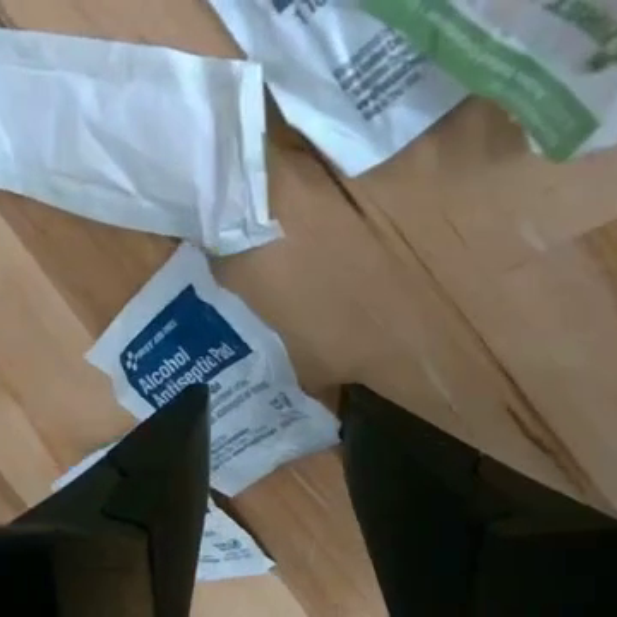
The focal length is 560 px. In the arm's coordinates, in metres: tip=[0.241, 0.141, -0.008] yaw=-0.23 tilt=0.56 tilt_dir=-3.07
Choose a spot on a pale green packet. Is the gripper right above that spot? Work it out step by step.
Pale green packet: pixel (568, 59)
Where the gripper would land: (298, 385)
Offset right in the image ~ 0.032 m
Offset up in the image ~ 0.063 m
Image right, in the arm's axes = (cos(yaw), sin(yaw)) = (cos(-0.23), sin(-0.23)) = (0.974, -0.228)
Image up, in the arm's axes = (-sin(yaw), cos(yaw)) = (0.228, 0.974)
Move = offset right * image right + offset up * image up = 0.032 * (0.974, -0.228) + 0.063 * (0.228, 0.974) = (0.046, 0.054) m
Goal = tip + move = (0.241, 0.141) + (0.046, 0.054) = (0.287, 0.195) m
Length of the move = sqrt(0.046**2 + 0.054**2) = 0.071 m
Lined up (within 0.02 m)? 0.071 >= 0.02, so no
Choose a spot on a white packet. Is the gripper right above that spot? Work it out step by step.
White packet: pixel (187, 336)
Where the gripper would land: (298, 385)
Offset right in the image ~ -0.026 m
Offset up in the image ~ 0.003 m
Image right, in the arm's axes = (cos(yaw), sin(yaw)) = (cos(-0.23), sin(-0.23)) = (0.974, -0.228)
Image up, in the arm's axes = (-sin(yaw), cos(yaw)) = (0.228, 0.974)
Move = offset right * image right + offset up * image up = -0.026 * (0.974, -0.228) + 0.003 * (0.228, 0.974) = (-0.025, 0.009) m
Goal = tip + move = (0.241, 0.141) + (-0.025, 0.009) = (0.216, 0.150) m
Length of the move = sqrt((-0.025)**2 + 0.009**2) = 0.027 m
Lined up (within 0.02 m)? 0.027 >= 0.02, so no
